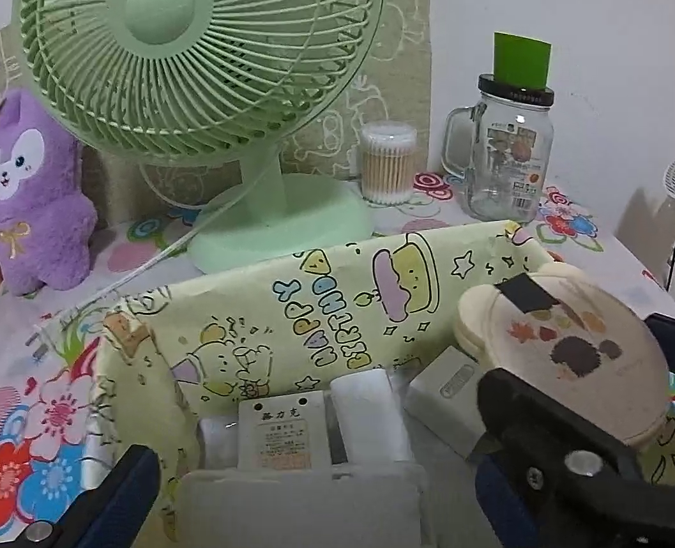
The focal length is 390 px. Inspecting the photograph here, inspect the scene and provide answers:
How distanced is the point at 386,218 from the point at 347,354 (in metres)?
0.216

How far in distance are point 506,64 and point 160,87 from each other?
277mm

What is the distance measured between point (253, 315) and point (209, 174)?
301mm

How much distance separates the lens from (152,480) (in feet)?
0.285

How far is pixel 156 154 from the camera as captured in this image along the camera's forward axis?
0.223 metres

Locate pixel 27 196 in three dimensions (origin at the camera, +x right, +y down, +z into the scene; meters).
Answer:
(-0.284, -0.087, 0.278)

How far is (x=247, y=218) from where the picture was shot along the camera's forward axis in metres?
0.346

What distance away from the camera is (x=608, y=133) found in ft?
1.639

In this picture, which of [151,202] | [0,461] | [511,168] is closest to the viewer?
[0,461]

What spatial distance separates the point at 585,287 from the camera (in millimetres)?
128

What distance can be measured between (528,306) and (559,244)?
27.9cm

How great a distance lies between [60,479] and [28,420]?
0.223 feet

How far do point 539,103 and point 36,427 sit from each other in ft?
1.571

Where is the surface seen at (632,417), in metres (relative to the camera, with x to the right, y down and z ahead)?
(0.090, 0.038, 0.088)

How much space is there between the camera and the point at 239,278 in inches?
6.27

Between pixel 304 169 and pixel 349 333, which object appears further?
pixel 304 169

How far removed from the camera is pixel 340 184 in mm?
398

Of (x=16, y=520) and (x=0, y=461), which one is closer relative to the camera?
(x=16, y=520)

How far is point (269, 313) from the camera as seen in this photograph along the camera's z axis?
0.170m

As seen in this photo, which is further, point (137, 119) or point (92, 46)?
point (137, 119)

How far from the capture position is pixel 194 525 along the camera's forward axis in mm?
101

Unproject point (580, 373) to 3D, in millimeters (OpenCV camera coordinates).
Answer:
(74, 27, 100)

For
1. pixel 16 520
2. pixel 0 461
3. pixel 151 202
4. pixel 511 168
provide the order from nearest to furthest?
pixel 16 520 → pixel 0 461 → pixel 511 168 → pixel 151 202
